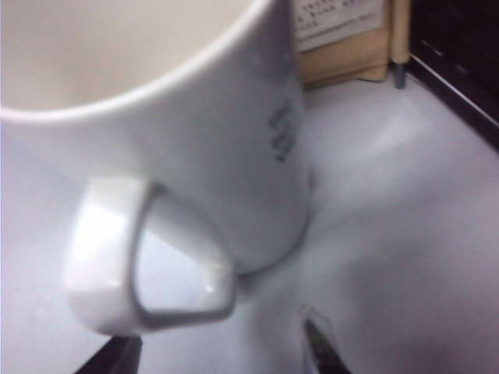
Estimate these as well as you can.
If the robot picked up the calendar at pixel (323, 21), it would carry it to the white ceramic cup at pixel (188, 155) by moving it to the left in the frame.
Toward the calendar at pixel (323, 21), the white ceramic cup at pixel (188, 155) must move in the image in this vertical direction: up.
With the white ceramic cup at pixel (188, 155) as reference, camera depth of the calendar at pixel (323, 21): farther.
